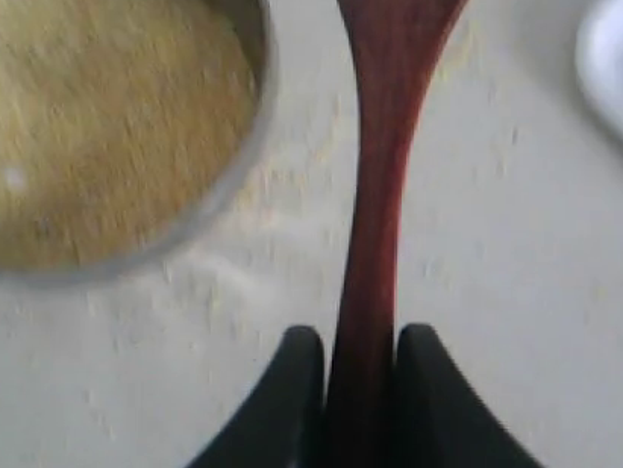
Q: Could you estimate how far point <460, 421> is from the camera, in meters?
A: 0.089 m
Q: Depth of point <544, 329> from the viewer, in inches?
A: 10.7 in
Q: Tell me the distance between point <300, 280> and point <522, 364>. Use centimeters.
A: 8.7 cm
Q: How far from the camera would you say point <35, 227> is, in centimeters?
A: 25.0 cm
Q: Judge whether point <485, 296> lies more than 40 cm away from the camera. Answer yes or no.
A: no
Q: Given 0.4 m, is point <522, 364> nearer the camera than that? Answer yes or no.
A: yes
